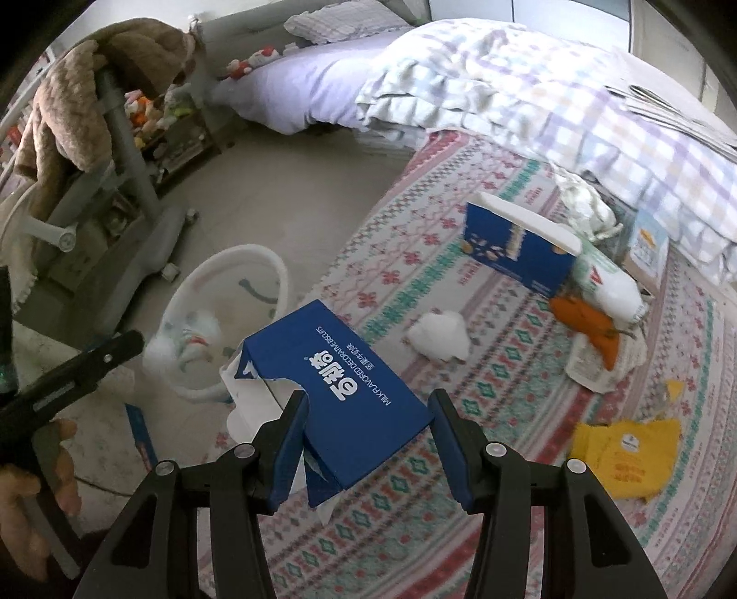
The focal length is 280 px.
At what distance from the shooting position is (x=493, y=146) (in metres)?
0.295

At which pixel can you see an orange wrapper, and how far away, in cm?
(585, 323), 17.0 cm

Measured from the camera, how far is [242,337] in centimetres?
40.0

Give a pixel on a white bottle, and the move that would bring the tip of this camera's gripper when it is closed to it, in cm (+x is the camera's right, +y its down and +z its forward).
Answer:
(608, 286), offset (17.5, -6.5, 2.6)

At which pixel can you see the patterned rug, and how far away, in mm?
(507, 396), 178 mm

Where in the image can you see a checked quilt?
[530,92]

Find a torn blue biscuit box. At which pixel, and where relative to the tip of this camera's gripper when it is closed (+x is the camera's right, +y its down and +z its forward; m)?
(339, 392), offset (-0.014, -0.009, -0.019)

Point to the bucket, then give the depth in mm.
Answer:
[272, 263], 283 mm

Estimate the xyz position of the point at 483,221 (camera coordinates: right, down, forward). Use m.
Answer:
(0.085, -0.077, 0.192)

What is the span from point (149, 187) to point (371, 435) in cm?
109.6

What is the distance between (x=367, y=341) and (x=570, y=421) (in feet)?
0.546

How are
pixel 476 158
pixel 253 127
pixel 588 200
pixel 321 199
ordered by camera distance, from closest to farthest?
1. pixel 588 200
2. pixel 476 158
3. pixel 321 199
4. pixel 253 127

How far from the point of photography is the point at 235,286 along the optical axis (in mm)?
351

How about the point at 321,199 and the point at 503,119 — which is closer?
the point at 503,119

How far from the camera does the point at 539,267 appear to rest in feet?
0.610

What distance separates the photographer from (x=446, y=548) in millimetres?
137

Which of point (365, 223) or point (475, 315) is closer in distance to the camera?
point (475, 315)

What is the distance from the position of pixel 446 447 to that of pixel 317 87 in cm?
81.8

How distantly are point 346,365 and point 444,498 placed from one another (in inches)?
4.62

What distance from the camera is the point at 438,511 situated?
0.495ft

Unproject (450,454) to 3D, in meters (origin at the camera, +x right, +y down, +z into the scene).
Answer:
(0.026, 0.042, 0.082)

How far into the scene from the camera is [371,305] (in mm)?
228

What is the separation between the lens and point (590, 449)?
13.4cm
